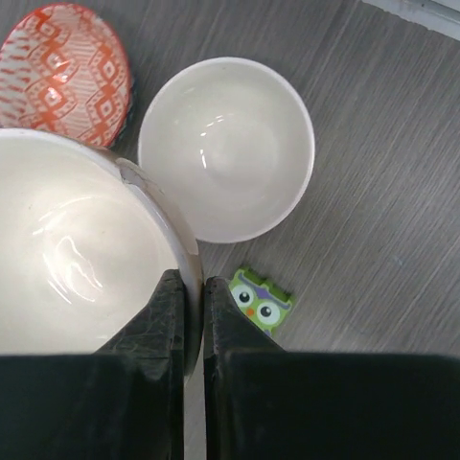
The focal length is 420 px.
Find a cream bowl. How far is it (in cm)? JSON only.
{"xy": [226, 149], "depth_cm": 29.8}
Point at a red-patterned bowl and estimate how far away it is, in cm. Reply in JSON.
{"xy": [63, 72], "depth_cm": 33.8}
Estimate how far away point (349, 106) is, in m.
0.29
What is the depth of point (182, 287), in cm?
12.6
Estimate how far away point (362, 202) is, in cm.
29.4
